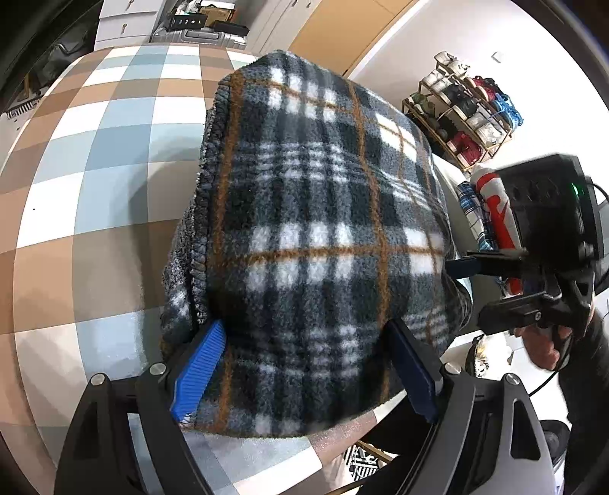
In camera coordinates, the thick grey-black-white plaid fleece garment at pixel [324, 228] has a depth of 97 mm.
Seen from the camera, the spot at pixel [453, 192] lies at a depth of 366 mm.
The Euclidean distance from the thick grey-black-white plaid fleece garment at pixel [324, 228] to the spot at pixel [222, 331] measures 64 mm.
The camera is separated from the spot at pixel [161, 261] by 121 mm.
